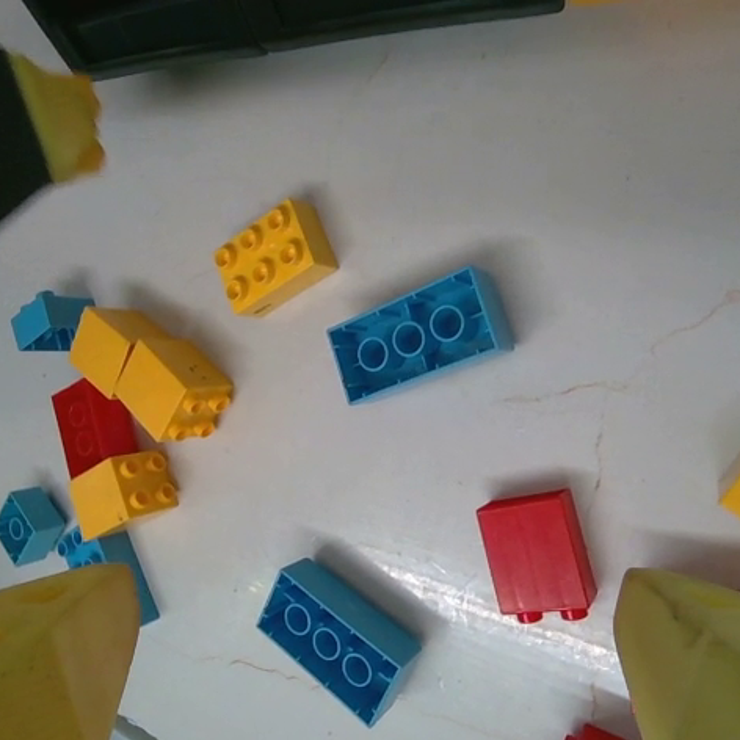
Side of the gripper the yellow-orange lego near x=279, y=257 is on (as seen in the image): left
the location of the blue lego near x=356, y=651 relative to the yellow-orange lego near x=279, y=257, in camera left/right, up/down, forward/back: 3.2 cm right, 15.8 cm down and 1.4 cm back
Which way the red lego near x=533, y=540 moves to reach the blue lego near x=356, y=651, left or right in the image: left.
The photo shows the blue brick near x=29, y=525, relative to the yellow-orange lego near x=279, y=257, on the left.
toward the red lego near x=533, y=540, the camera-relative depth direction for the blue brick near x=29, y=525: closer
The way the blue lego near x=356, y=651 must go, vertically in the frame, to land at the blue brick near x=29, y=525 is up.
